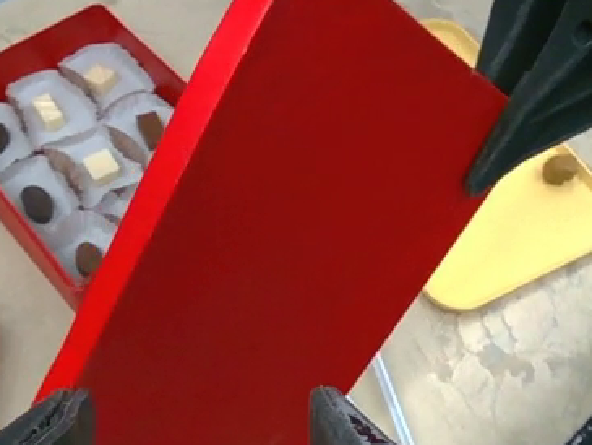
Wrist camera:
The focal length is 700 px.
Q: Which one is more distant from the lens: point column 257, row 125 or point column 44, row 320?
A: Point column 44, row 320 is further away.
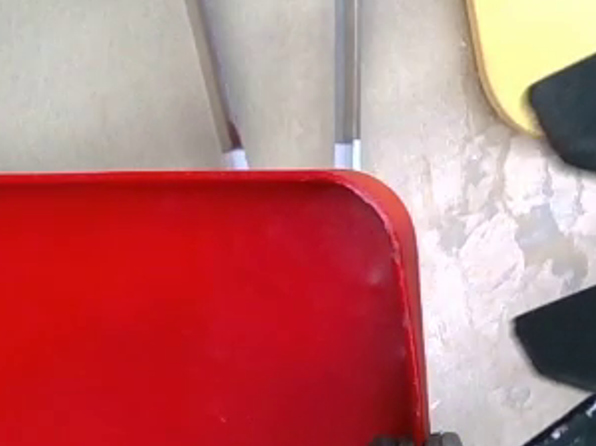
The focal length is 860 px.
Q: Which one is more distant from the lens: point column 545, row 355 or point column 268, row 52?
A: Point column 268, row 52 is further away.
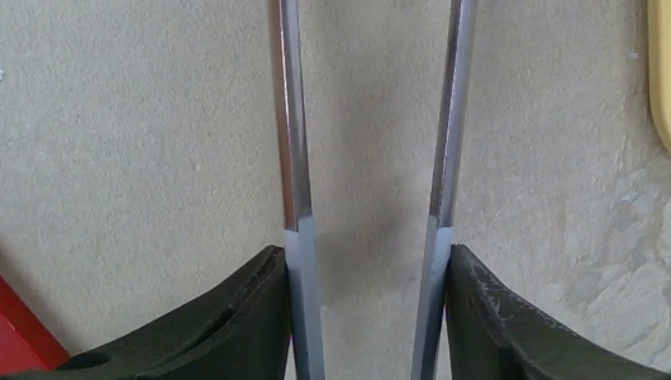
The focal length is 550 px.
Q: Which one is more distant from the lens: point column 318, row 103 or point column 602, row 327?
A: Point column 602, row 327 is further away.
